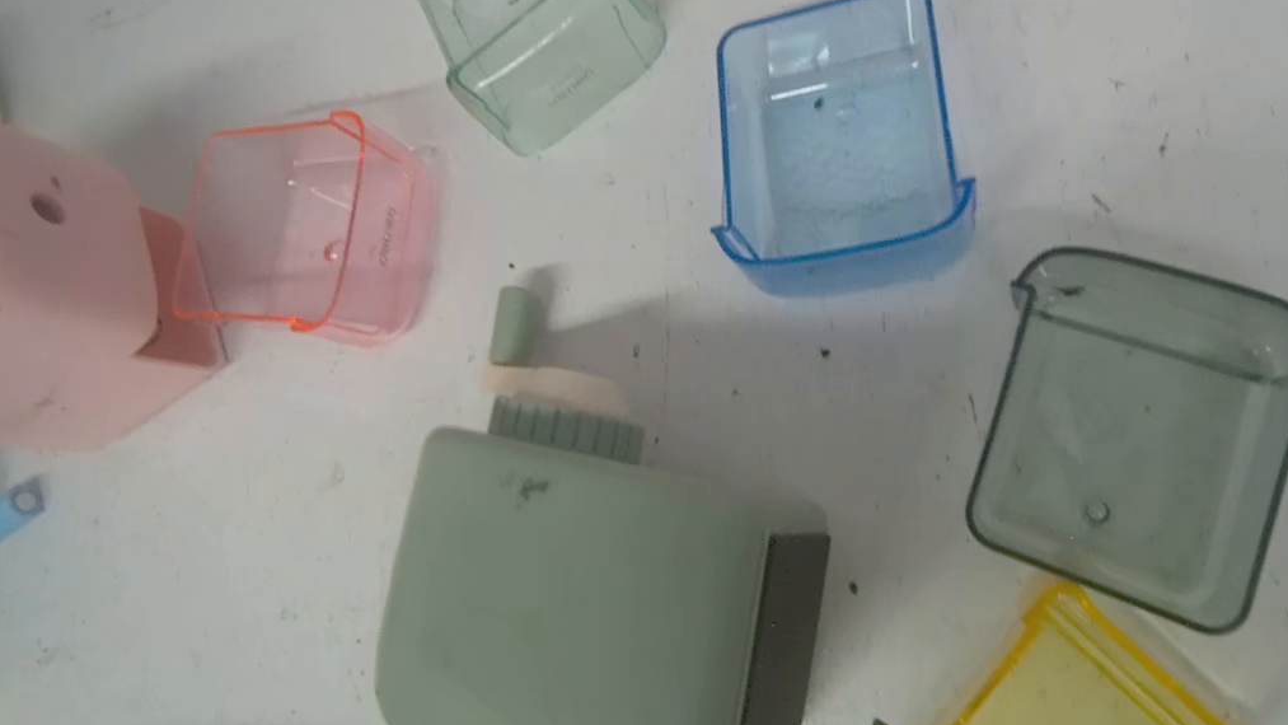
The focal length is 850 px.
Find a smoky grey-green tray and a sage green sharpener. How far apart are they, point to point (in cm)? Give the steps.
Smoky grey-green tray: at (1139, 430), depth ~ 17.8 cm
Sage green sharpener: at (572, 616), depth ~ 15.2 cm
Gap across the image ~ 11.8 cm
Depth gap = 17.8 - 15.2 = 2.6 cm
Distance = sqrt(gap across the image**2 + depth gap**2) = sqrt(11.8**2 + 2.6**2) = 12.1 cm
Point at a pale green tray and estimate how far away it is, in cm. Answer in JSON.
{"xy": [533, 4], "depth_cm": 21.3}
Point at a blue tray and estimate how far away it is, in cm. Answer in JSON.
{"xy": [842, 144], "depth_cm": 21.1}
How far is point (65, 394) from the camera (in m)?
0.230
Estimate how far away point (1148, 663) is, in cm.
16.9
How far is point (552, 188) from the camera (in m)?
0.237
